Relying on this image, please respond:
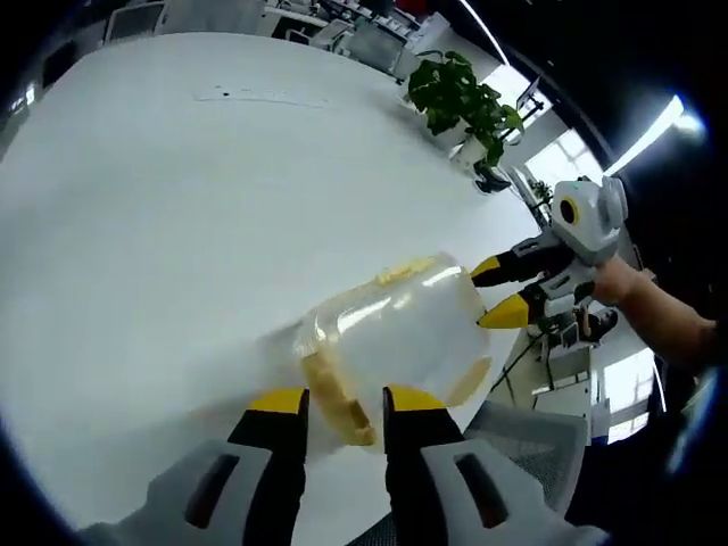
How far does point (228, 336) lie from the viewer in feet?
0.512

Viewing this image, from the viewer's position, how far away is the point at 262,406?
0.084 meters

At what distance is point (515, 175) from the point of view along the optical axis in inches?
104.96

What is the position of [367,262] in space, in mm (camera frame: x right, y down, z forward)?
(11, -14, 263)

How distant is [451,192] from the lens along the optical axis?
0.498m

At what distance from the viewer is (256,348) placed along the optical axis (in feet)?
0.539

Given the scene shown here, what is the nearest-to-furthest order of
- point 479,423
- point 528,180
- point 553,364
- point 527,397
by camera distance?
point 479,423 < point 527,397 < point 553,364 < point 528,180

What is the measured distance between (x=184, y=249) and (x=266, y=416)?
0.507 ft

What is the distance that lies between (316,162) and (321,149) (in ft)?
0.115

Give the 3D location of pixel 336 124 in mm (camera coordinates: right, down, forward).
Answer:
(-38, -267, 367)

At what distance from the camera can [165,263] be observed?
14.6cm

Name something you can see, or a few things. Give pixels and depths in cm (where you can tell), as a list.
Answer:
- clear plastic container (399, 330)
- yellow latch (340, 400): 11.3 cm
- potted plant (461, 97): 43.3 cm
- grey mesh chair (529, 444)
- white table (171, 193): 16.7 cm

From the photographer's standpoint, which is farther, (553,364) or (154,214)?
(553,364)

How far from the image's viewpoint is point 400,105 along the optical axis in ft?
2.187

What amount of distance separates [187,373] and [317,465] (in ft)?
0.395

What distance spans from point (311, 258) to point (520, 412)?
344mm

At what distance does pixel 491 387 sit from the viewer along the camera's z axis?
302 millimetres

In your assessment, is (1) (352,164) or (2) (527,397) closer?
(1) (352,164)
